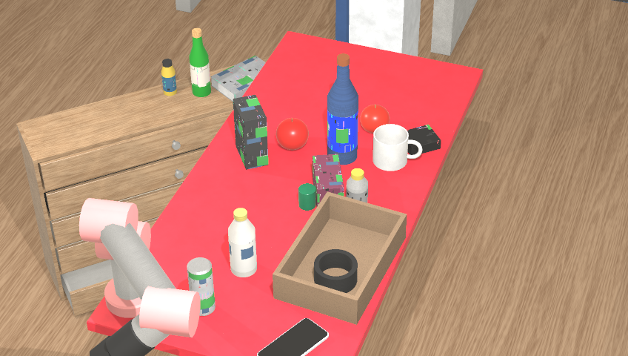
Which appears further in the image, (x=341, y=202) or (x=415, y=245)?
(x=415, y=245)

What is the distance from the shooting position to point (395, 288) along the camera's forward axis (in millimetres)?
4021

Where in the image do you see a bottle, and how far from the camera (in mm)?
[358, 185], 2847 mm

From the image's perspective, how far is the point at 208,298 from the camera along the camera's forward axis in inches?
102.88

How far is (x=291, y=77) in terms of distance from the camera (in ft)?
10.917

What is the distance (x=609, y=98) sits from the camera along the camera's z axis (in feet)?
15.815

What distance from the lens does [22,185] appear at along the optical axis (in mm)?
4440

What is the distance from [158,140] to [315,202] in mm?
986

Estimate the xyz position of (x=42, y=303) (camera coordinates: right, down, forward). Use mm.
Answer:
(-894, 413, 3982)

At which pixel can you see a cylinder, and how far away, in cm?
(306,196), 287.9 cm

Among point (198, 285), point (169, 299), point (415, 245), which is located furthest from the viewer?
point (415, 245)

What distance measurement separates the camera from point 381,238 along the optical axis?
282.6cm

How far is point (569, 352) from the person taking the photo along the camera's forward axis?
3.801 metres

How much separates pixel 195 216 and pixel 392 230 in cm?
48.7

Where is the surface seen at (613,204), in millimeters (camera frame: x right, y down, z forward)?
(1074, 94, 4335)

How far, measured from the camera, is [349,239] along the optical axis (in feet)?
9.270

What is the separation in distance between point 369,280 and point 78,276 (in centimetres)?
170.2

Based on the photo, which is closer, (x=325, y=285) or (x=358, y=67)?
(x=325, y=285)

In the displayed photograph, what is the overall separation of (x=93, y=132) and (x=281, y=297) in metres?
1.266
